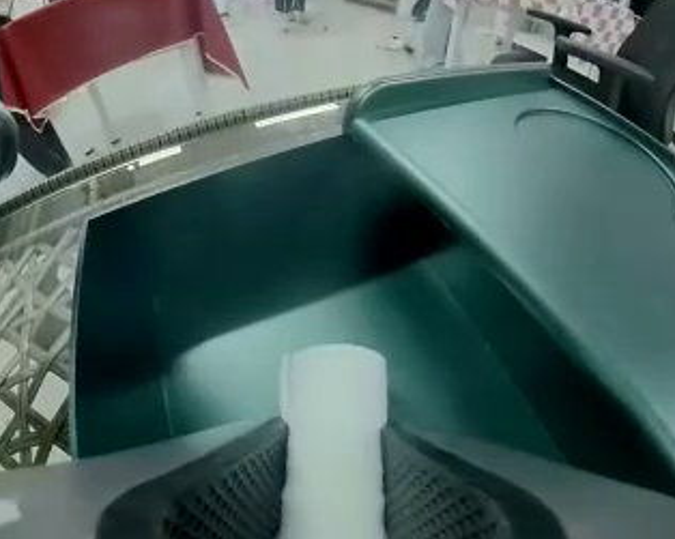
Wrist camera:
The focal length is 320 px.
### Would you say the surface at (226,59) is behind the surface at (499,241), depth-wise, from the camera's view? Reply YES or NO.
YES.

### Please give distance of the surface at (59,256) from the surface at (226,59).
39.4 inches.

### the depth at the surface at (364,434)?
3.6 inches.

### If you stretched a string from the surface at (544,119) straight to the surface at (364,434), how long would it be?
6.2 inches.

